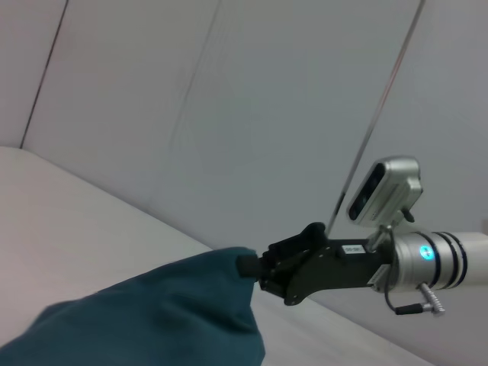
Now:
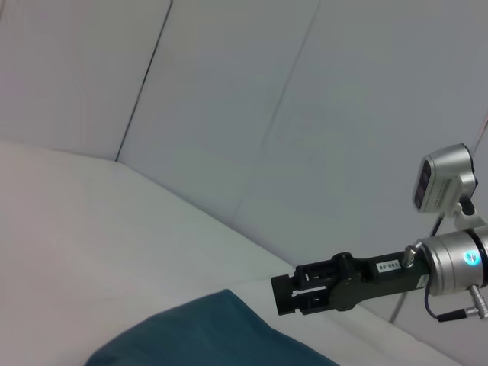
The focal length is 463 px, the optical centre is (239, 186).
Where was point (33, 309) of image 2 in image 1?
out of view
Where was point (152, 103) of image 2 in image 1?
[57, 87]
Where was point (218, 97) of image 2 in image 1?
[128, 81]
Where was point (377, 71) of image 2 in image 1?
[282, 54]
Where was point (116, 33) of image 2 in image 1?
[13, 13]
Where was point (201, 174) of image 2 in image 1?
[114, 160]
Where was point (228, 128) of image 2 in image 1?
[140, 112]
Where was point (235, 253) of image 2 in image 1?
[150, 239]
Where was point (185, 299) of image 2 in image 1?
[92, 287]
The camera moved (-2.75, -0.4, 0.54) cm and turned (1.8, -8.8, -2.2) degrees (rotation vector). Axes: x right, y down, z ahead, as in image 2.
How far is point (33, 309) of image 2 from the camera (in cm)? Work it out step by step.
Same point in image 1: out of view, so can't triangulate
Depth by eye ~ 42.5 cm
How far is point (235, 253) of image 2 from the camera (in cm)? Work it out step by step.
Same point in image 1: (150, 239)
Lens distortion: small
With the camera's turn undone = (150, 239) rotated by (-1.8, 8.8, 2.2) degrees = (220, 251)
Parallax in x = 220 - 235 = -15 px
Pixels from centre = 220 - 239 = -19 px
Depth = (focal length * move right - pixels from centre * move ahead) / parallax = (463 * (-2.75) - (-19) * 0.54) / (-15) = (-1273.25 - (-10.26)) / (-15) = -1262.99 / (-15) = 84.2 cm
